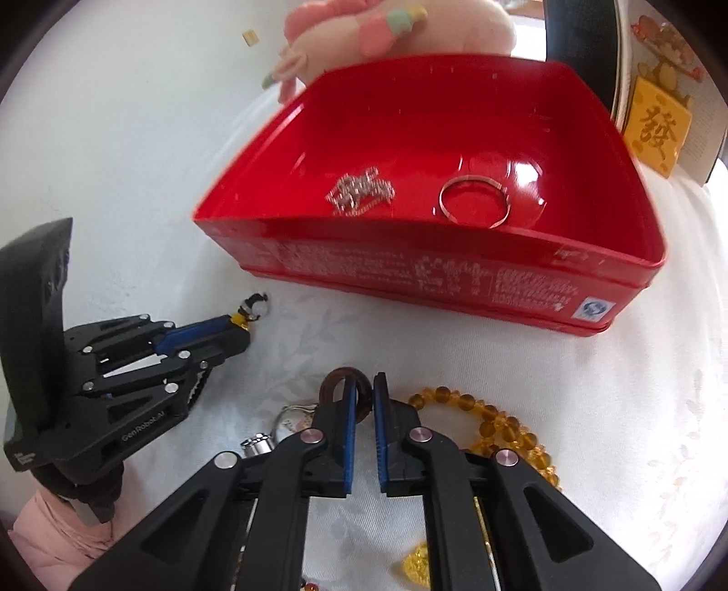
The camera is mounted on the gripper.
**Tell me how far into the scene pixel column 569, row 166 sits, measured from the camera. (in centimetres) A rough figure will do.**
16cm

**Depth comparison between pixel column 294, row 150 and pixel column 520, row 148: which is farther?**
pixel column 294, row 150

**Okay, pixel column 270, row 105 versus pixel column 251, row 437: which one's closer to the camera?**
pixel column 251, row 437

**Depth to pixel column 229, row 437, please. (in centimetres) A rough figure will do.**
15cm

